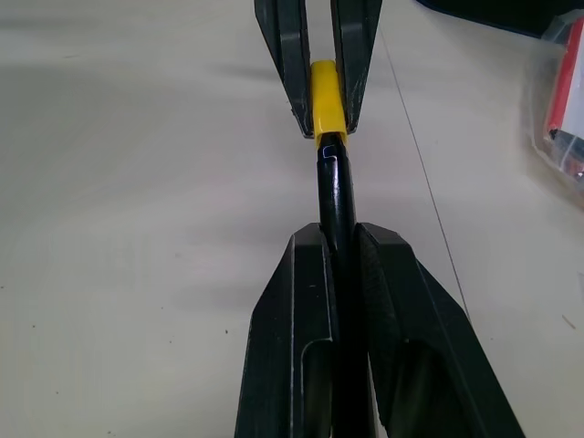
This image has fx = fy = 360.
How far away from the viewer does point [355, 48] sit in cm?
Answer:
10.9
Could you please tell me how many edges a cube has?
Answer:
Twelve edges
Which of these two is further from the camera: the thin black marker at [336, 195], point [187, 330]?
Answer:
point [187, 330]
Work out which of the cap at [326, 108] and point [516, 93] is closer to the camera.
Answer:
cap at [326, 108]
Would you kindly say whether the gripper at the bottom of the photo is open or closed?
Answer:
Closed around an object
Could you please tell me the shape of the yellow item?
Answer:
Roughly cylindrical
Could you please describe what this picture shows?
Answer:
Black gripper fingers hold a slim black pen-like object while another pair of black jaws grips its yellow end, above a pale surface with a clear plastic bag at the right edge.
